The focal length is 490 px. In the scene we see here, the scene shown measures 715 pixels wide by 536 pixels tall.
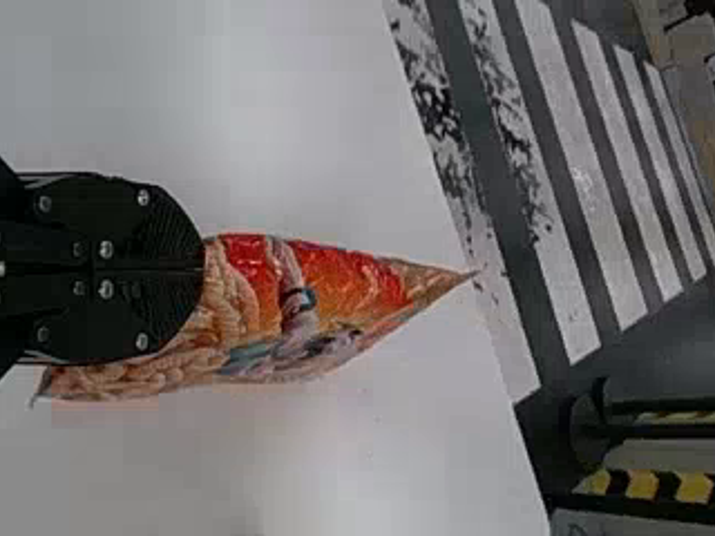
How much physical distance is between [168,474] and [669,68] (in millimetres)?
6832

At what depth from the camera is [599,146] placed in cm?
340.7

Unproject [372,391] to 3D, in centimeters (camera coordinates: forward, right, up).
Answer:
(46.2, 1.4, -11.8)

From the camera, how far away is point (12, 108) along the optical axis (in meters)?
0.319

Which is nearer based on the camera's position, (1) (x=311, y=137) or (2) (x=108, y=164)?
(2) (x=108, y=164)

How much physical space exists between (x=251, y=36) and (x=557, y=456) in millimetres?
2106

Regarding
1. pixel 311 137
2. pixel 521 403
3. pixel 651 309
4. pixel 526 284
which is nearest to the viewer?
pixel 311 137

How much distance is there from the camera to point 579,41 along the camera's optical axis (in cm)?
370.8

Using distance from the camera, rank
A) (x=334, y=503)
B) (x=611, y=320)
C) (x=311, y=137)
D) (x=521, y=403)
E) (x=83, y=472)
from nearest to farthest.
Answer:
(x=83, y=472)
(x=334, y=503)
(x=311, y=137)
(x=521, y=403)
(x=611, y=320)

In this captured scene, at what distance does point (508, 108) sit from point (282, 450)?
2546 millimetres

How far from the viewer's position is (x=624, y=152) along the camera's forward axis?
3.737m

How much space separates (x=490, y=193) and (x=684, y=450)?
1404mm

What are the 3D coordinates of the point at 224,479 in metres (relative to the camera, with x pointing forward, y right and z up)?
(0.349, -0.096, -0.153)

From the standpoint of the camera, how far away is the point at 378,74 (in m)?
0.595

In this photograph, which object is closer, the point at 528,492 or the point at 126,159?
the point at 126,159

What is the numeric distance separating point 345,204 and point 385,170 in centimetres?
8.6

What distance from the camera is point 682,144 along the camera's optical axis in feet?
17.232

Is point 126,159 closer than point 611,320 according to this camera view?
Yes

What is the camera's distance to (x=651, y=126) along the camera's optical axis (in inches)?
177.49

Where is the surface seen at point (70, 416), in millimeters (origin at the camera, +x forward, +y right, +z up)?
(298, -178, -92)

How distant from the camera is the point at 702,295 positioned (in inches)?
166.18

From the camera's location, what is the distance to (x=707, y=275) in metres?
4.519

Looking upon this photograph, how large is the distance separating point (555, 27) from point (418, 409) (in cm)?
370.4
